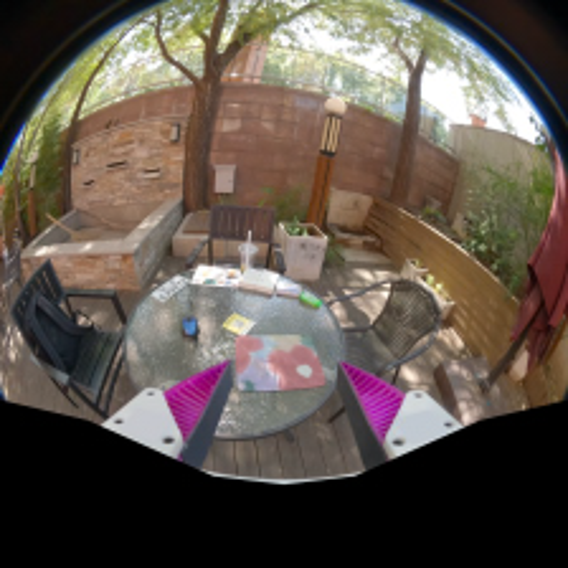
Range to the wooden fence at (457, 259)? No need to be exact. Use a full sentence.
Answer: By my estimate, the wooden fence at (457, 259) is 6 feet from the camera.
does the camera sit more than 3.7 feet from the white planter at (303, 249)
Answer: yes
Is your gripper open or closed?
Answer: It is open.
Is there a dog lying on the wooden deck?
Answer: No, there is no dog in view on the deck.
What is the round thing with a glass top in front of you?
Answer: It is an outdoor patio table.
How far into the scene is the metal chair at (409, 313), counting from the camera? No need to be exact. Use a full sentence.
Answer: In camera coordinates, the metal chair at (409, 313) has a depth of 4 feet.
